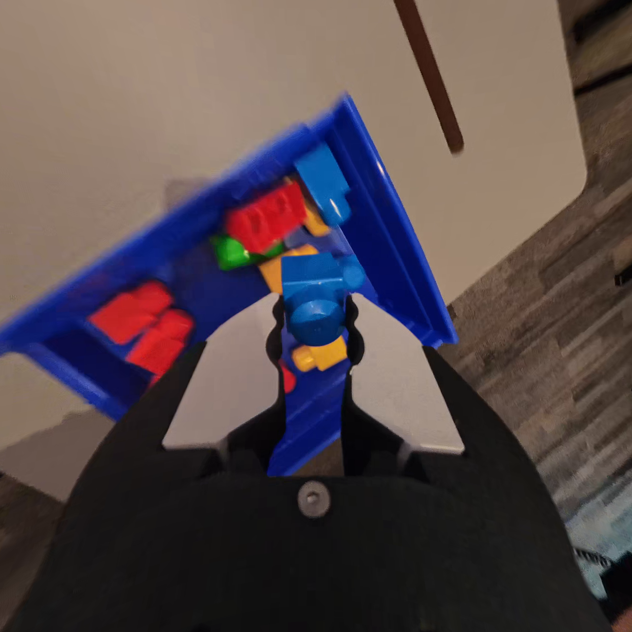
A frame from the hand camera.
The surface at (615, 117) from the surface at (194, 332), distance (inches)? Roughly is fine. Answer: 82 in
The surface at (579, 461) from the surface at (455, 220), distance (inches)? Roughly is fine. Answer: 109 in
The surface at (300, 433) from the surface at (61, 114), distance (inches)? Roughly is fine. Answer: 13 in
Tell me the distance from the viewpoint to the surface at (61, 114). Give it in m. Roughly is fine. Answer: 0.20 m
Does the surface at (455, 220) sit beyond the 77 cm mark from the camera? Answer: no
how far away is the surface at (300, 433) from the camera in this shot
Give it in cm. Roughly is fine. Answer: 26 cm
